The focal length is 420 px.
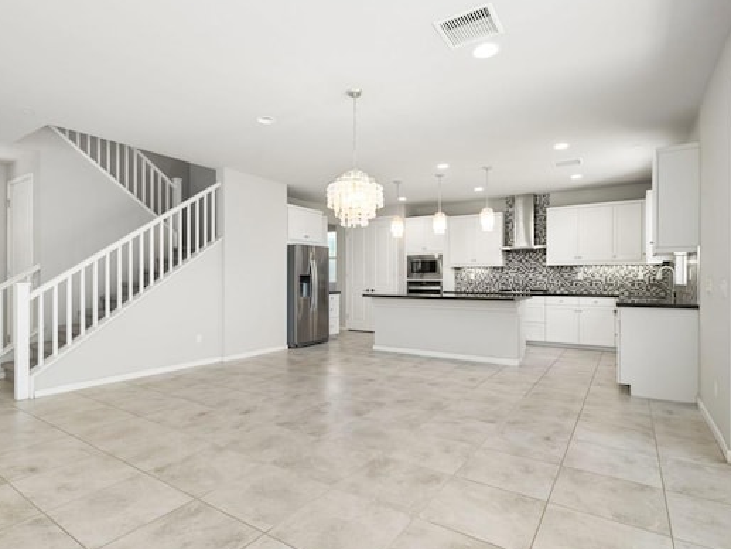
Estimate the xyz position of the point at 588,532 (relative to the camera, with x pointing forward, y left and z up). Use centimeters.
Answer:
(188, -100, -116)

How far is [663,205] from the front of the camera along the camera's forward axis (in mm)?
3929

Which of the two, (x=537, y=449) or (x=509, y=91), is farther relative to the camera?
(x=509, y=91)

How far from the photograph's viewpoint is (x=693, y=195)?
12.5 feet

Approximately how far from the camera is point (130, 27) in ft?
8.64

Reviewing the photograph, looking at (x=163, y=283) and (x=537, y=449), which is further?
(x=163, y=283)

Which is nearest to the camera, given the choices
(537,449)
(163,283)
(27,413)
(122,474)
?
(122,474)

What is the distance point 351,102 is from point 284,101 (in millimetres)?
601

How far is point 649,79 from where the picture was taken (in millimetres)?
3477

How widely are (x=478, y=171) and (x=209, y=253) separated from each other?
4106 millimetres

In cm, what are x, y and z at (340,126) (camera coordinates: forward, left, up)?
(440, 27, 155)

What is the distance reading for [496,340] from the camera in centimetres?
571

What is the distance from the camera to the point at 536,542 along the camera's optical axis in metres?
1.80

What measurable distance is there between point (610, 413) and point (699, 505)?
1.53 metres

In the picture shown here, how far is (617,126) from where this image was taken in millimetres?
4509

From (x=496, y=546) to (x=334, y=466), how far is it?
3.47 ft

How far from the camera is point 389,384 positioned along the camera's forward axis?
15.0 feet

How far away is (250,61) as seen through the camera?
308 cm

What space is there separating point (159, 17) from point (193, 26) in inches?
7.7

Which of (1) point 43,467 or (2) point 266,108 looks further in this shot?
(2) point 266,108

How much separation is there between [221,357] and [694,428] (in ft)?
17.4

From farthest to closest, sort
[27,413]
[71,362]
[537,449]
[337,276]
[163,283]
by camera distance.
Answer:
[337,276] > [163,283] > [71,362] > [27,413] > [537,449]

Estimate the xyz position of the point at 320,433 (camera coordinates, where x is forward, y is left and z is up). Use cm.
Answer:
(305, 34, -118)
